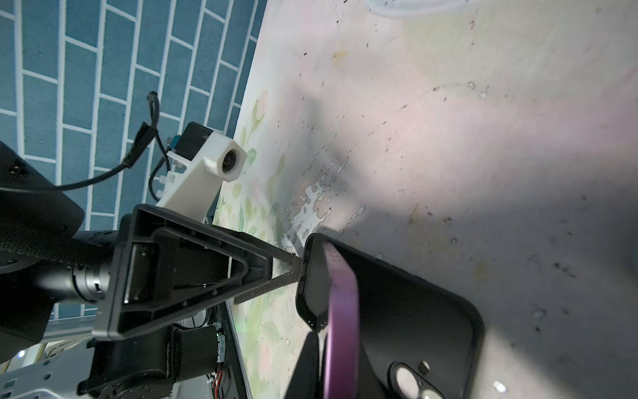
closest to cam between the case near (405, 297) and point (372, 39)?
That's the case near (405, 297).

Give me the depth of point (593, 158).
The camera is 8.7 centimeters from point (593, 158).

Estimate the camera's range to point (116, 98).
Looks like 43.6 centimeters.

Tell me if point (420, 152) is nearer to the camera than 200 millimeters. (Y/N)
Y

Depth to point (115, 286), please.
Roughly 10.8 centimeters.

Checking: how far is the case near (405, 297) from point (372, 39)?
Close to 18.8 centimeters.

